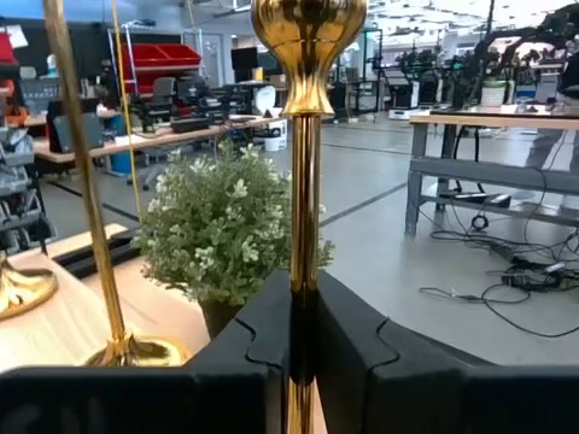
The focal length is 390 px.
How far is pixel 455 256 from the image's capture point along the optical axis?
2.604 m

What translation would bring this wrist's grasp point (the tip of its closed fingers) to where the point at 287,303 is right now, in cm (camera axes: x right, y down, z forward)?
(-0.2, -0.1, -2.7)

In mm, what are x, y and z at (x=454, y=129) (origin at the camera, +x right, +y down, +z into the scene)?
(1253, -670, 3087)

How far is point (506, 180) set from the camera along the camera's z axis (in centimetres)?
252.9

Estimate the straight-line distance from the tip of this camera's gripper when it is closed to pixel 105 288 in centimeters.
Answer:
10.5

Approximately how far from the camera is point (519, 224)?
2906 mm

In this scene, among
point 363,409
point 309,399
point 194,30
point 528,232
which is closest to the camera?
point 363,409

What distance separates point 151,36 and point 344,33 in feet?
19.018

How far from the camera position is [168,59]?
16.081 feet

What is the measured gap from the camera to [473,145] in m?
3.381

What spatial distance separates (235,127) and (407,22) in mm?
3393

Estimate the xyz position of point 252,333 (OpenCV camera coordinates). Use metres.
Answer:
(-0.007, 0.020, 0.067)

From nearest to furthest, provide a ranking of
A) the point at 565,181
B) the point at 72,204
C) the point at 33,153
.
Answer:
the point at 33,153, the point at 565,181, the point at 72,204

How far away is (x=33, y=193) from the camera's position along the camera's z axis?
194.8 cm

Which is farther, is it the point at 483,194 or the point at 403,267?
the point at 483,194

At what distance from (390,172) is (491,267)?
204.7cm

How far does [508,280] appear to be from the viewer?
2274mm

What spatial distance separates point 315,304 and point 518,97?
10.864 feet

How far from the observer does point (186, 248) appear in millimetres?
342

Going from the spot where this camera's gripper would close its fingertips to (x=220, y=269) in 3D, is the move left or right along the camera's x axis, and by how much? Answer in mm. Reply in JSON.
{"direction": "left", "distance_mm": 63}

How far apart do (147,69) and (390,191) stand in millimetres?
3251

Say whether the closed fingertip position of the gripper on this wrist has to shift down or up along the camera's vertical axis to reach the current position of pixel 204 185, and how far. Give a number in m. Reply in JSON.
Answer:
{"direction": "up", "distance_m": 0.049}

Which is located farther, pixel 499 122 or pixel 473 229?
pixel 473 229

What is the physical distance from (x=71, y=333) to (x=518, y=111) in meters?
2.746

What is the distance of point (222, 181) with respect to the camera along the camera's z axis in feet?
1.203

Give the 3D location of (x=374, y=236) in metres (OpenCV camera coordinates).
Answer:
(0.611, 0.146, 2.899)
